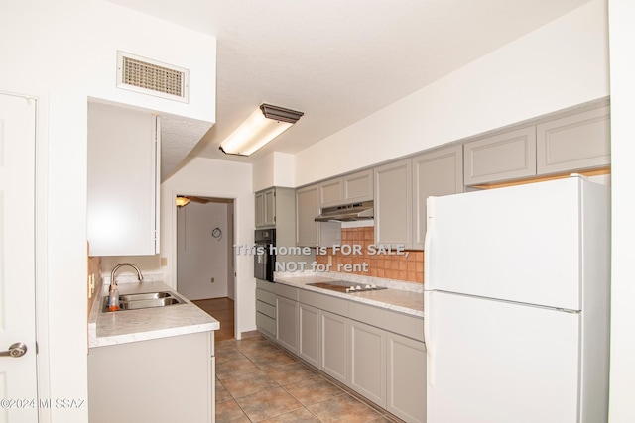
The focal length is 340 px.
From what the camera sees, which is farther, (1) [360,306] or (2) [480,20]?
(1) [360,306]

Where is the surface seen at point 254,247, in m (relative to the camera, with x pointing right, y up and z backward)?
(-0.92, -0.52, -4.99)

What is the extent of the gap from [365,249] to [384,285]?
0.48m

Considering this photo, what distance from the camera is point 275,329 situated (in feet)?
14.3

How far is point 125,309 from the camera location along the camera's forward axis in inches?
104

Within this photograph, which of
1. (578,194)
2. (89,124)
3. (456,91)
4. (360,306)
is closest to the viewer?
(578,194)

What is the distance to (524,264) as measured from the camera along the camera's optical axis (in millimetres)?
1542

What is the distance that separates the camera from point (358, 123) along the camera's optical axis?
3.39 m

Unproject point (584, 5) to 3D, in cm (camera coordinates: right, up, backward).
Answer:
(135, 104, -173)

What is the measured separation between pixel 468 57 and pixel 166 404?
2774 mm

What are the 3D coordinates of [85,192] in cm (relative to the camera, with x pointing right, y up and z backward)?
(-110, 9, -162)

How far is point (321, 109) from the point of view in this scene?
10.1 ft

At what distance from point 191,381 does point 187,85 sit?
5.54 ft

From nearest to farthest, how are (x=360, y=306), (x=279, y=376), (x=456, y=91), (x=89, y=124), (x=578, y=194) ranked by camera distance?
(x=578, y=194) → (x=89, y=124) → (x=456, y=91) → (x=360, y=306) → (x=279, y=376)

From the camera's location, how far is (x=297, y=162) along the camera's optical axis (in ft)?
15.0

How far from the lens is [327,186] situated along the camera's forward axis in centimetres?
396

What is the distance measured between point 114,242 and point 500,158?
2.31m

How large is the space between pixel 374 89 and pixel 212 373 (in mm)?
2288

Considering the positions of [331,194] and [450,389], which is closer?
[450,389]

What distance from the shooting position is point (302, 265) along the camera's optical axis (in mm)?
4648

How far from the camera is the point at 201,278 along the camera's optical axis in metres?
7.98

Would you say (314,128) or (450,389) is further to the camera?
(314,128)

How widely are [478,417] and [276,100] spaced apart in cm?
256
